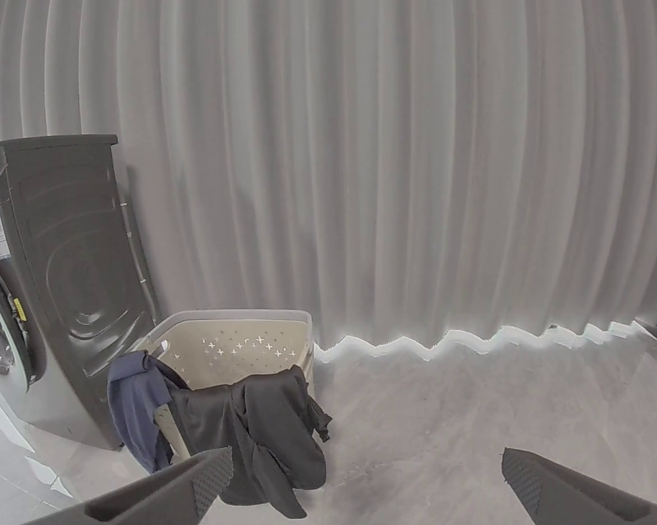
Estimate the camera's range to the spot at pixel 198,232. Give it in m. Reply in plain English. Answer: 0.947 m from the camera.
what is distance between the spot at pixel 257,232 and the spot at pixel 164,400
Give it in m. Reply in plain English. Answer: It's about 0.586 m.
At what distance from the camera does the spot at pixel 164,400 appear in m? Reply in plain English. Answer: Estimated at 0.439 m.
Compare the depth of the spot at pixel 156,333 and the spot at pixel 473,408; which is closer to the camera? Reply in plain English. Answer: the spot at pixel 156,333
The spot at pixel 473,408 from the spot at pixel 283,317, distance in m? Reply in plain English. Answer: Around 0.607 m.
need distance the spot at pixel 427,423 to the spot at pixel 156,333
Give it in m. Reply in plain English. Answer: approx 0.731 m
